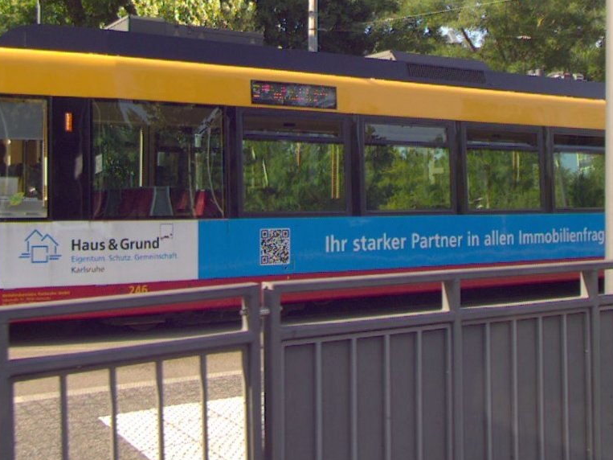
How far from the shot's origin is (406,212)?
1058 centimetres

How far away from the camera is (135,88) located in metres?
8.46

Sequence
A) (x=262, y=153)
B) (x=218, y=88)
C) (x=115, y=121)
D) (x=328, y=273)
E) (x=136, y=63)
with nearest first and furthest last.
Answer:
1. (x=136, y=63)
2. (x=218, y=88)
3. (x=328, y=273)
4. (x=115, y=121)
5. (x=262, y=153)

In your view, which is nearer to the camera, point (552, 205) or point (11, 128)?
point (11, 128)

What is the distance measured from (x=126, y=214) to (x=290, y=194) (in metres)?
2.07

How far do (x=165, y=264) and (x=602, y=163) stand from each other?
604cm

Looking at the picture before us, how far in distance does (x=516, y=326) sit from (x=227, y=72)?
433 centimetres

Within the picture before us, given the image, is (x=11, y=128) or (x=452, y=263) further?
(x=452, y=263)

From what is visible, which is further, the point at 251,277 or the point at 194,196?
the point at 194,196

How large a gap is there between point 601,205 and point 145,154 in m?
8.65

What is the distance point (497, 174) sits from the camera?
1383cm

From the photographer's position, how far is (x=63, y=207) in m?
8.17

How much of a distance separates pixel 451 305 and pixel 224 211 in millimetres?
3651

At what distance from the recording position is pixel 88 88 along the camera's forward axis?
8217 millimetres

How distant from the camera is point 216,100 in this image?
9.07 metres

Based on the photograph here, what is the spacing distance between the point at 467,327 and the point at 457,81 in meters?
3.69

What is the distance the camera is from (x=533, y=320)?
9766 millimetres

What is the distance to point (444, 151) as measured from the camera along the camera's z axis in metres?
11.0

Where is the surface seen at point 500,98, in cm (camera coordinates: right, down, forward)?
(281, -185, 1162)

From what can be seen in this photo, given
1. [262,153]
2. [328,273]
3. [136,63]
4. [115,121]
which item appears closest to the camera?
[136,63]

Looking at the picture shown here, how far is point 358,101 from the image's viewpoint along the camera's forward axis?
33.3ft

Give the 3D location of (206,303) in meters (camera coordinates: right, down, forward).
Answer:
(-1.14, 0.80, 9.00)

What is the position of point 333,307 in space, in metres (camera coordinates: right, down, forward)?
(0.34, 0.98, 10.62)
